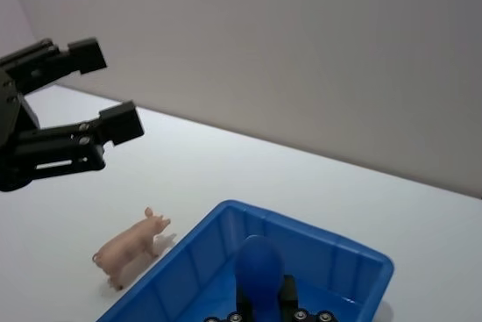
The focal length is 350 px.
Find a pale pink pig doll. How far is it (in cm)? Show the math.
Location: (132, 241)
Endpoints: (106, 273), (163, 219)
Size in the image = sqrt((163 - 106)^2 + (273 - 219)^2) = 79 px
True size ≈ 8.4 cm
Depth = focal length * true size / size in the image = 350 * 8.4 / 79 = 37.2 cm
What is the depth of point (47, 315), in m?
0.356
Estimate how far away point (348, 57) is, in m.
0.446
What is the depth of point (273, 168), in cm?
52.3
